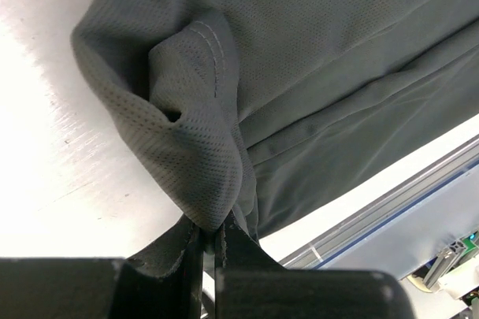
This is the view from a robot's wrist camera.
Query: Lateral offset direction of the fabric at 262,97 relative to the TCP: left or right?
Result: It's right for the fabric at 262,97.
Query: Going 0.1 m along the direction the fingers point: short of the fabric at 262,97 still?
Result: no
